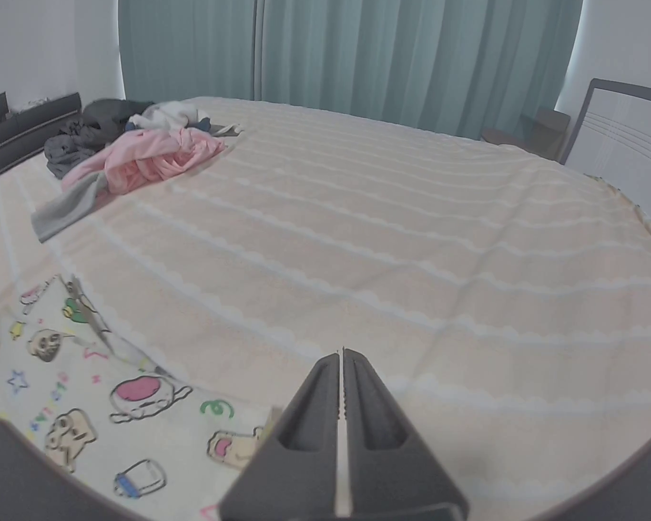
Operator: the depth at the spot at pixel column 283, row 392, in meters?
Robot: 0.192 m.
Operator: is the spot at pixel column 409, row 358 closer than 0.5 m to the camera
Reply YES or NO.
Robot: YES.
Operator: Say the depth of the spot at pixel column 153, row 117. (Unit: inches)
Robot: 17.5 in.
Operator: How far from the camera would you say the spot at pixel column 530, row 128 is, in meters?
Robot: 0.956 m.
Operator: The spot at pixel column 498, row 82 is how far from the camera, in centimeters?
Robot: 92.9 cm.
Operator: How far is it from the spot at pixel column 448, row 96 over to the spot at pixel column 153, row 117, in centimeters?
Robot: 133.2 cm.
